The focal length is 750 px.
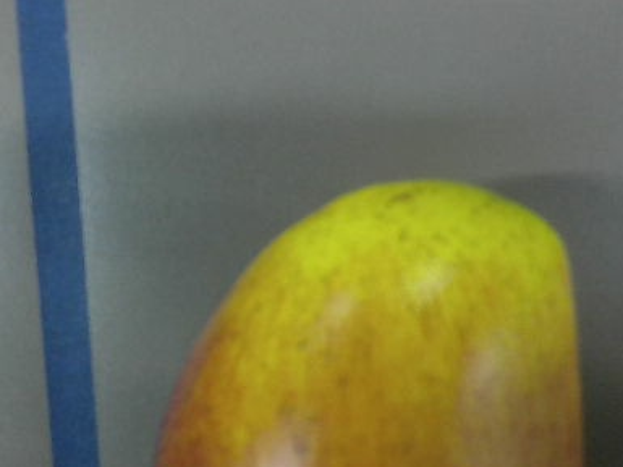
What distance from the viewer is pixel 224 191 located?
0.450 feet

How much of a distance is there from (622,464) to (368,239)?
7.0cm

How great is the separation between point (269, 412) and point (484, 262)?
0.033 metres

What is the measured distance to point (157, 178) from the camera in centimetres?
13.9

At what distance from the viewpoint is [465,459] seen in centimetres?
9.0

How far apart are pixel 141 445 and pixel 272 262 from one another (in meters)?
0.061

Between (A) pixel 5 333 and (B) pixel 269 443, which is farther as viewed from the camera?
(A) pixel 5 333

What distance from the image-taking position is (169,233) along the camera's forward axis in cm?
14.0

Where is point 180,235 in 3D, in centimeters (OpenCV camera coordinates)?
(-2.4, 0.0, 13.9)

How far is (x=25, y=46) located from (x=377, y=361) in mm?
95

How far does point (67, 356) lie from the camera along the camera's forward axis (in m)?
0.145

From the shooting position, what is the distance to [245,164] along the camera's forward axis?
0.447 feet

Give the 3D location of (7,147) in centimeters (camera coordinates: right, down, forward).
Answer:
(-5.8, -1.6, 14.3)

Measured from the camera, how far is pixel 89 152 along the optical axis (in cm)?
14.1

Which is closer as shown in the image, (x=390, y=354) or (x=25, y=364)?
(x=390, y=354)

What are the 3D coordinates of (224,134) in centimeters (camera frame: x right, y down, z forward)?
(-1.6, -1.8, 13.6)

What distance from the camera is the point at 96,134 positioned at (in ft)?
0.461

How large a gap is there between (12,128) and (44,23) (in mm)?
21

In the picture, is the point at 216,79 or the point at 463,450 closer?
the point at 463,450

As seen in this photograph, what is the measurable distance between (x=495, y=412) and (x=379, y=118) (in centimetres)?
6.0

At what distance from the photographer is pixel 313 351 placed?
0.093 meters
